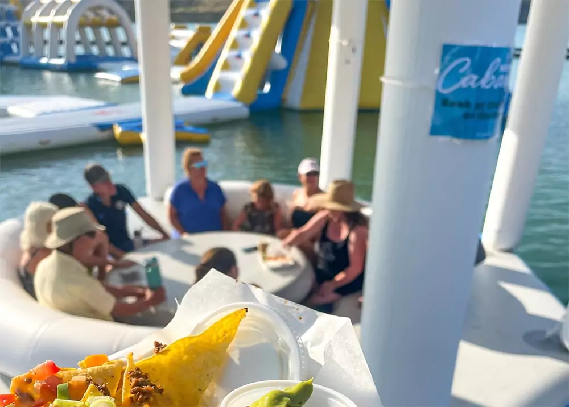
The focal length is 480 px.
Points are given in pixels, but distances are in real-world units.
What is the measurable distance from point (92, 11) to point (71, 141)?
1312 centimetres

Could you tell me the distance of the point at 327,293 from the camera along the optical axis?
8.70 ft

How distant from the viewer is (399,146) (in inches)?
51.4

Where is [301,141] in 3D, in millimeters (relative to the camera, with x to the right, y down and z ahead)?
(336, -1238, 9531)

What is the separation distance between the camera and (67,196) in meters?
2.82

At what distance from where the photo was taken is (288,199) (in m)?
3.73

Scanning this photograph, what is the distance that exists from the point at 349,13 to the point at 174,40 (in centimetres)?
1675

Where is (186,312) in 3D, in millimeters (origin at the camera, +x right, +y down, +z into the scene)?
(-209, 233, 1011)

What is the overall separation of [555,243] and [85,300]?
16.4 feet

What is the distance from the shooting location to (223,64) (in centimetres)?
1135

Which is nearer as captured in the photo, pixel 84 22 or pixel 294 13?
pixel 294 13

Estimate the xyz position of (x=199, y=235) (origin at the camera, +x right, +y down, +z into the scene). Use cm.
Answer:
(-55, 21, 309)

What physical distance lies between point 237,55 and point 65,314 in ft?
32.3

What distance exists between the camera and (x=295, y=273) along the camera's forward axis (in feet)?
8.39

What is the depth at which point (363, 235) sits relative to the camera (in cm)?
257

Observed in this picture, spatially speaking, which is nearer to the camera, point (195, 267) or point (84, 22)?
point (195, 267)

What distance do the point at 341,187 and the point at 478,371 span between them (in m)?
1.14

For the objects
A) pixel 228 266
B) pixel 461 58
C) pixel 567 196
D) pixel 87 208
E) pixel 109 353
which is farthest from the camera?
pixel 567 196

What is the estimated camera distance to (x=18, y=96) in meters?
11.5

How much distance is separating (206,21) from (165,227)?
153 ft

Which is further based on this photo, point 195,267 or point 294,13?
point 294,13

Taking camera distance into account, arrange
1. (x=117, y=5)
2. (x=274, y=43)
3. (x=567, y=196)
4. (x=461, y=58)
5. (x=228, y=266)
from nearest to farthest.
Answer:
(x=461, y=58) < (x=228, y=266) < (x=567, y=196) < (x=274, y=43) < (x=117, y=5)

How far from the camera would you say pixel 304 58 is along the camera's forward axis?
10797 mm
